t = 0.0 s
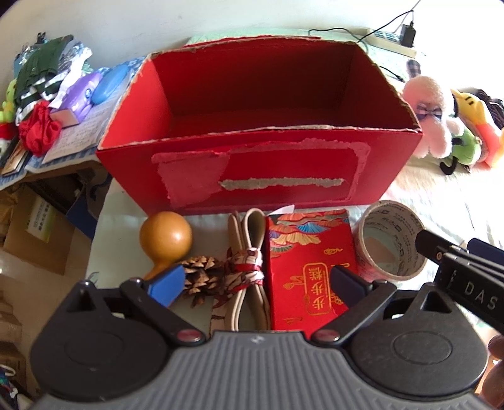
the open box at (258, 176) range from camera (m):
0.20
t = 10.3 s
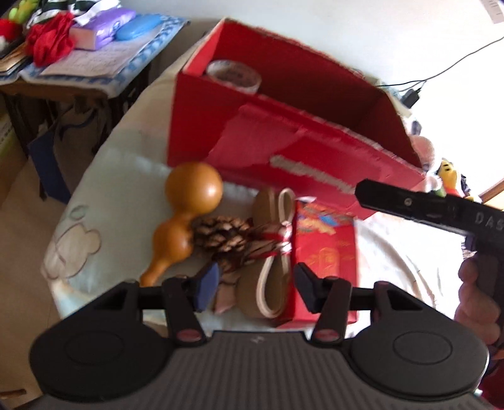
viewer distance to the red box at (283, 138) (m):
0.21
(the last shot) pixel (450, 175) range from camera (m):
0.41
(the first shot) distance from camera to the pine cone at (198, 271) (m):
0.21
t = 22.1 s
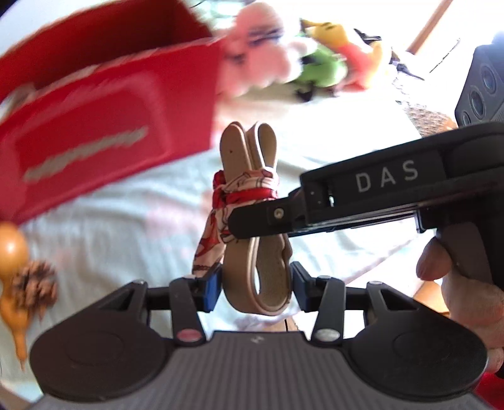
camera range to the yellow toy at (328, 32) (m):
0.31
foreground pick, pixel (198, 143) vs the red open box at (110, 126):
red open box at (110, 126)
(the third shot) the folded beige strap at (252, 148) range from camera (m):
0.13
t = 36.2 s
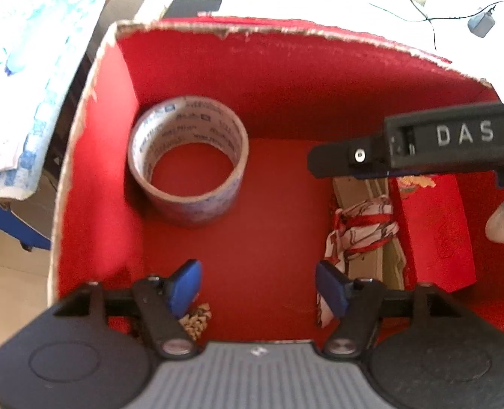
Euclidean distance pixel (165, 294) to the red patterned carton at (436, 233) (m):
0.21
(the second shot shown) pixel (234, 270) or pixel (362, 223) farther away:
pixel (362, 223)
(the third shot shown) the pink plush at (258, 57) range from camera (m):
0.23
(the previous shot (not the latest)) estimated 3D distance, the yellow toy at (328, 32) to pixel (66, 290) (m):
0.51
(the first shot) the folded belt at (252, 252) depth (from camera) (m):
0.21
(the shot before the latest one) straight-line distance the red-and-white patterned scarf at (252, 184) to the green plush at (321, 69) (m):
0.23
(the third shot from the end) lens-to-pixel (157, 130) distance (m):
0.28
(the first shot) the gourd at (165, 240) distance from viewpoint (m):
0.21
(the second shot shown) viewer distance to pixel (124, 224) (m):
0.21
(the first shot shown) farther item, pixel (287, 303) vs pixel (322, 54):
pixel (322, 54)
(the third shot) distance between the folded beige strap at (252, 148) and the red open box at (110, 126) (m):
0.11
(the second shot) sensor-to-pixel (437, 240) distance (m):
0.41
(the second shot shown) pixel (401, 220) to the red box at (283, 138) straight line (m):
0.31
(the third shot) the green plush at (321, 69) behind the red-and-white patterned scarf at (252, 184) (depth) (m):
0.13
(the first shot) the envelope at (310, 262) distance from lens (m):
0.20
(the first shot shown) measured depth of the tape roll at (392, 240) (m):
0.23
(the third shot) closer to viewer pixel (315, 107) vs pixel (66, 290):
pixel (66, 290)
